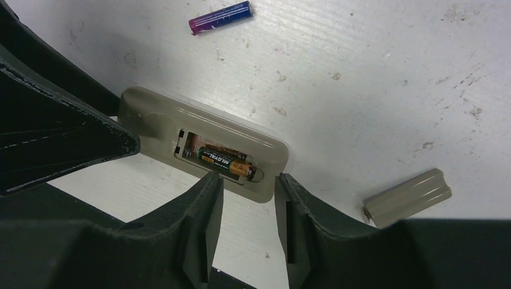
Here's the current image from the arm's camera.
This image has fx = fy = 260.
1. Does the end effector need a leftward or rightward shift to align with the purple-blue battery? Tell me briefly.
Left, judging by the image.
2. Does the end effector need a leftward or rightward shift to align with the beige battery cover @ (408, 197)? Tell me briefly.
Right, judging by the image.
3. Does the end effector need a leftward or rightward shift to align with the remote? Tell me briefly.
Left, judging by the image.
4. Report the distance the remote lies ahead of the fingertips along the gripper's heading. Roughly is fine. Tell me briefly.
Looks like 2 inches.
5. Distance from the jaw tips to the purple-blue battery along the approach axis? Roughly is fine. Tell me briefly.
Still 4 inches.
